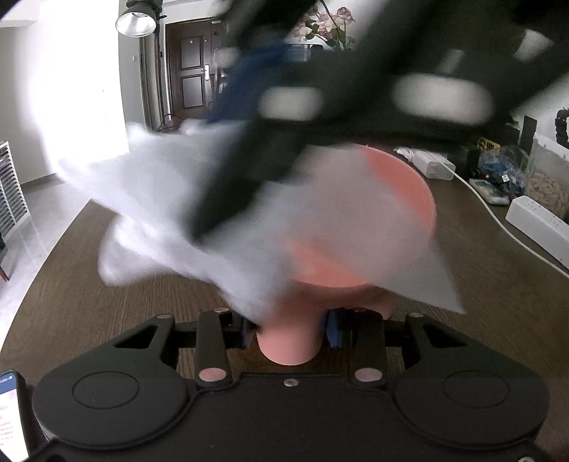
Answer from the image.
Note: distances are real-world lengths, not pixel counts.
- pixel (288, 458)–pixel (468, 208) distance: 331 millimetres
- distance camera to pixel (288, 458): 34 millimetres
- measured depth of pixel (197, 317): 149 millimetres
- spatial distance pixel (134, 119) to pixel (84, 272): 3536 millimetres
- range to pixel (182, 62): 3470 millimetres
